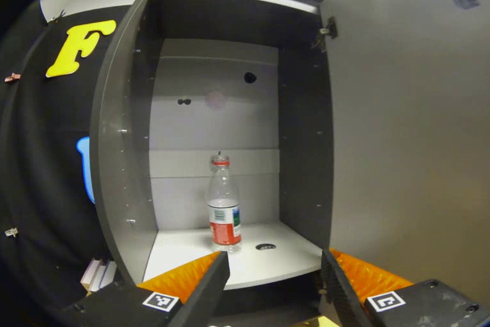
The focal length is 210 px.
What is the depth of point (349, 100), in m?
0.299
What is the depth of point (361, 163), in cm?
28.3
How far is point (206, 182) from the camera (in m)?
0.517
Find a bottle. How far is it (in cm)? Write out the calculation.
Position in the image: (223, 193)
Edges: (207, 202), (239, 201)
Size in the image = √((239 − 207)² + (202 − 201)²) = 32 px
True size ≈ 6.1 cm
Depth = focal length × true size / size in the image = 210 × 6.1 / 32 = 40.0 cm
